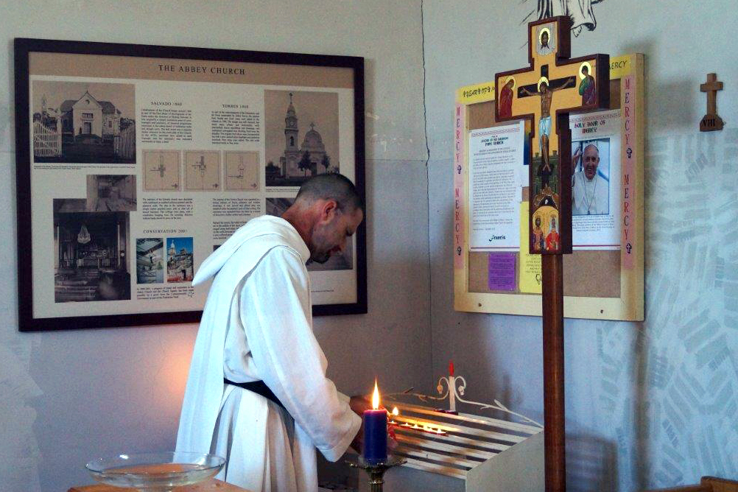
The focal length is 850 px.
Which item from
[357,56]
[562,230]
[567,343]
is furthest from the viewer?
[357,56]

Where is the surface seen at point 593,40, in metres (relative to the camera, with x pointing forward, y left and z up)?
(2.98, -0.78, 0.72)

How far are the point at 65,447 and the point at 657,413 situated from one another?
2114 mm

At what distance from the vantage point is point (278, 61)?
11.4 feet

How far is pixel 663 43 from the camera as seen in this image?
2713 mm

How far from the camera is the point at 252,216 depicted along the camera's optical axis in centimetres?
345

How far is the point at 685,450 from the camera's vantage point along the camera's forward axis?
2.66 metres

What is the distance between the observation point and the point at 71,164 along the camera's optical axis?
3188mm

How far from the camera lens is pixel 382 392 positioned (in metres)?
3.71

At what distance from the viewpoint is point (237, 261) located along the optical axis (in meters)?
2.76

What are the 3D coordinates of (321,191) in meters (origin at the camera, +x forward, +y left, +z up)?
(2.98, 0.17, 0.19)

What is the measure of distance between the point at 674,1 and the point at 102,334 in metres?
2.33

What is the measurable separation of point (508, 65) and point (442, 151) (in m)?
0.49

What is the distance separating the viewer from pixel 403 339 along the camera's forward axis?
12.4 ft

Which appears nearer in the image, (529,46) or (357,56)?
(529,46)

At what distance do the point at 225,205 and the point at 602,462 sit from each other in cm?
172

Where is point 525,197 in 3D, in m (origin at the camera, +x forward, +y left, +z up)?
(3.25, -0.60, 0.19)

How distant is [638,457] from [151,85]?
7.32 ft

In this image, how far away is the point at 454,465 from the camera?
2.68m

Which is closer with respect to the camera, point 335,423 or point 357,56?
point 335,423

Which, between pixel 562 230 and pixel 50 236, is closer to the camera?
pixel 562 230

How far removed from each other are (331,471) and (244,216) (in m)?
1.09

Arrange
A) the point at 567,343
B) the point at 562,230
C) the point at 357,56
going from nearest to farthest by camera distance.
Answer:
the point at 562,230 → the point at 567,343 → the point at 357,56
